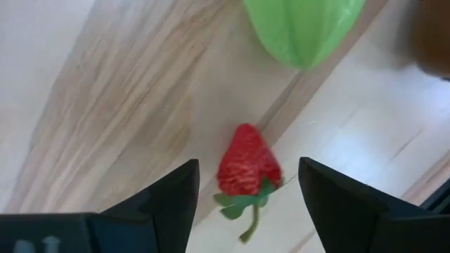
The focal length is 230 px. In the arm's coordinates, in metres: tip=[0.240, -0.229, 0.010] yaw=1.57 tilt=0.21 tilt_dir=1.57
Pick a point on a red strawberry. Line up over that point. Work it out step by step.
Red strawberry: pixel (247, 166)
Where the gripper would land: (248, 168)
Offset right in the picture ≈ -0.004 m
Offset up in the picture ≈ 0.008 m
Picture right, in the arm's axes = (cos(yaw), sin(yaw)) = (cos(1.57), sin(1.57)) = (0.001, 1.000)
Picture up, in the arm's axes = (-sin(yaw), cos(yaw)) = (-1.000, 0.001)
Move = offset right × picture right + offset up × picture up = -0.004 × (0.001, 1.000) + 0.008 × (-1.000, 0.001) = (-0.008, -0.004) m
New position = tip + move = (0.240, -0.229) + (-0.008, -0.004) = (0.232, -0.233) m
Distance to move = √((-0.008)² + (-0.004)²) = 0.009 m
Lined up to begin with (within 0.02 m)? 0.009 < 0.02, so yes
